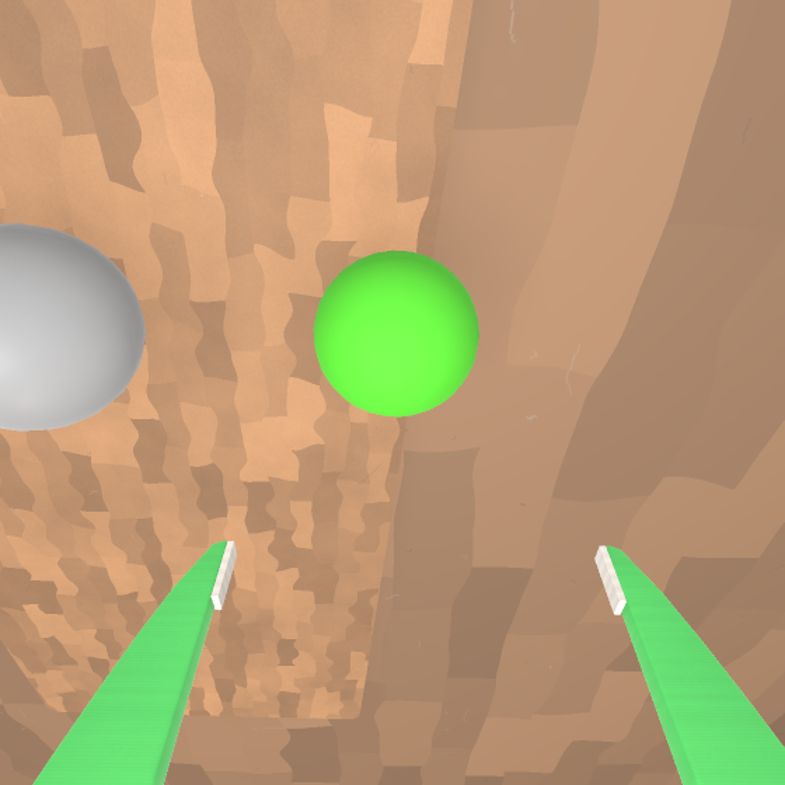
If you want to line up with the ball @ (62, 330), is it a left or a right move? left
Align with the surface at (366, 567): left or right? left
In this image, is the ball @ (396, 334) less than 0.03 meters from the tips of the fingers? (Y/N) N
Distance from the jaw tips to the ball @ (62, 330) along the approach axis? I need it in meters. roughly 0.054 meters
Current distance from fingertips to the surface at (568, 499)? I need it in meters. roughly 0.186 meters
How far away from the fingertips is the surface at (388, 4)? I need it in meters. roughly 0.149 meters
